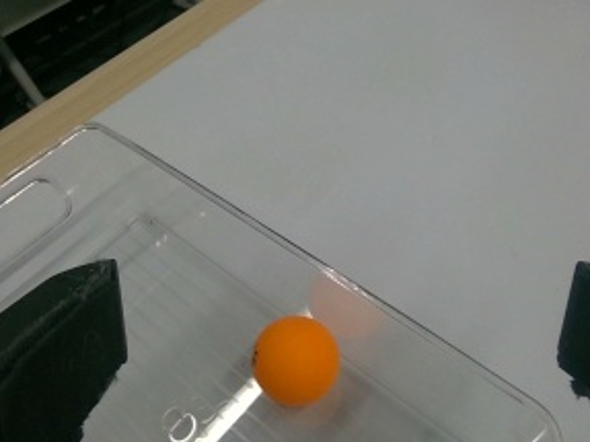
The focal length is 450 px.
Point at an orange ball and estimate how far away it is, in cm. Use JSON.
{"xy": [295, 348], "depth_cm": 19.4}
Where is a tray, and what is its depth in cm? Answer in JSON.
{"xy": [422, 426], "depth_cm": 20.6}
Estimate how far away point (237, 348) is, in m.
0.239
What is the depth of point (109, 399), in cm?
23.0
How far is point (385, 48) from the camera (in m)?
0.392
